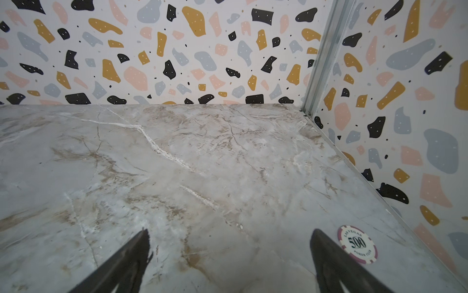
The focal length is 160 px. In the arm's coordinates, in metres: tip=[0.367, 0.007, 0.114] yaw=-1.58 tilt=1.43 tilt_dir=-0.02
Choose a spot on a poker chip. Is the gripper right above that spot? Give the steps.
Poker chip: pixel (357, 245)
Spot straight below the gripper: below the image
Gap right in the image ≈ 0.159 m
Gap up in the image ≈ 0.045 m
Image right, in the arm's axes = (cos(yaw), sin(yaw)) = (cos(-1.58), sin(-1.58)) = (-0.009, -1.000)
Image up, in the arm's axes = (-sin(yaw), cos(yaw)) = (1.000, -0.009)
Move = gap right · image right + gap up · image up = 0.159 · (-0.009, -1.000) + 0.045 · (1.000, -0.009) = (0.044, -0.159) m
Goal = tip + move = (0.367, 0.007) + (0.044, -0.159) = (0.411, -0.152) m
Length of the move = √(0.044² + (-0.159)²) = 0.165 m
Lined up (within 0.02 m)? 0.165 ≥ 0.02, so no
